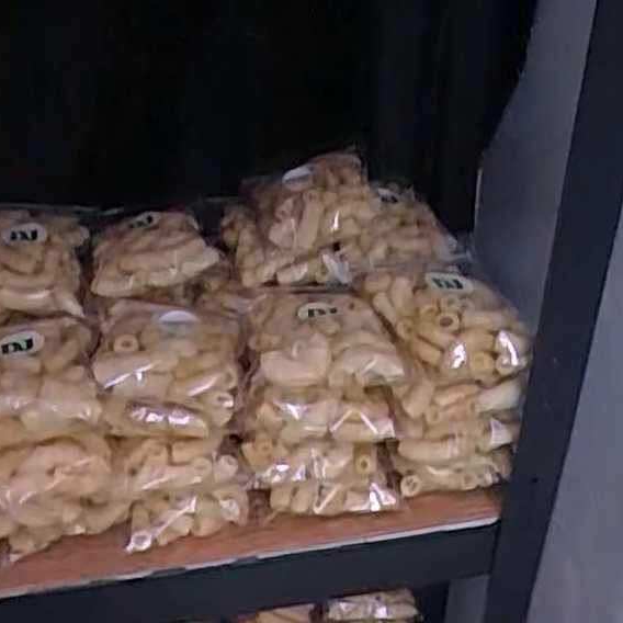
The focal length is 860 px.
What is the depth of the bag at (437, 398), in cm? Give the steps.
Edges: (439, 266), (439, 491)
Actual span ~ 13.9 cm
Span in the image = 491 - 266 = 225 px
Distance from the camera = focal length * actual span / span in the image = 860 * 13.9 / 225 = 53.1 cm
